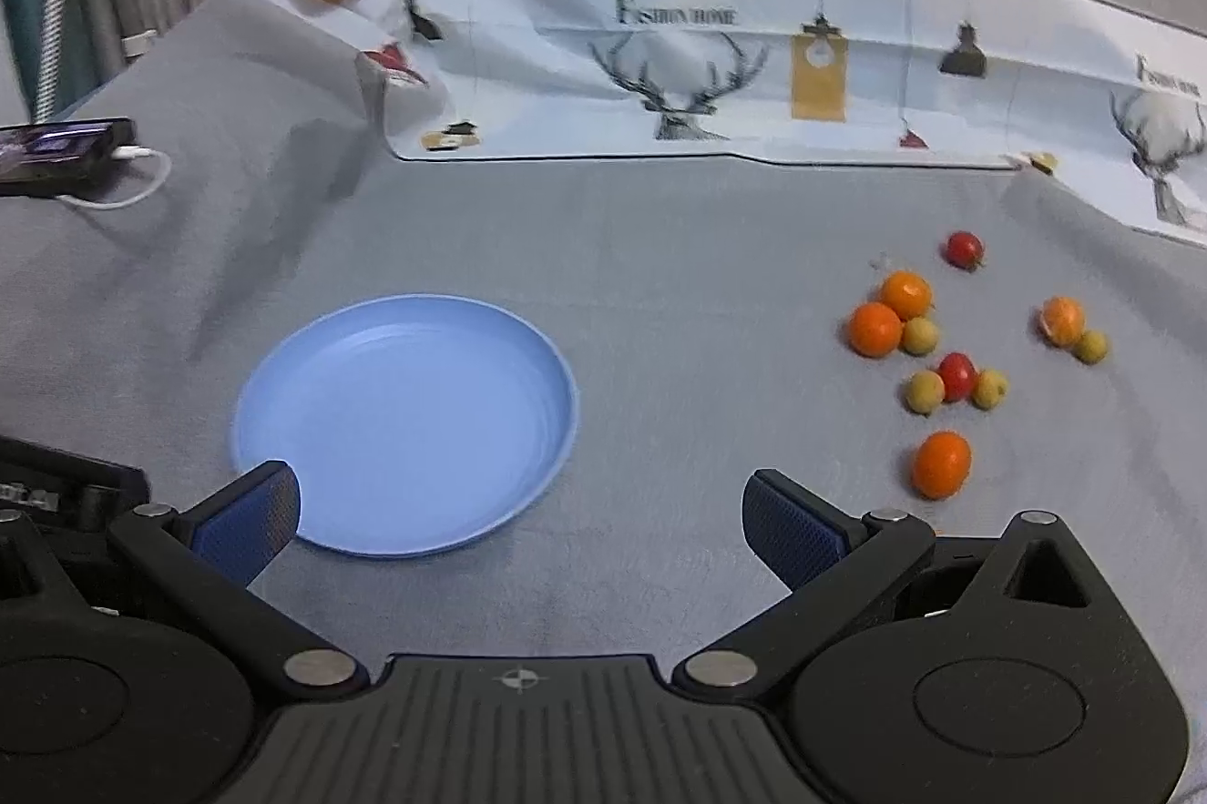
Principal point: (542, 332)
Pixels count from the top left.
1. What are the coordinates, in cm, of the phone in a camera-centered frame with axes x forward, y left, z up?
(35.3, 31.4, 9.9)
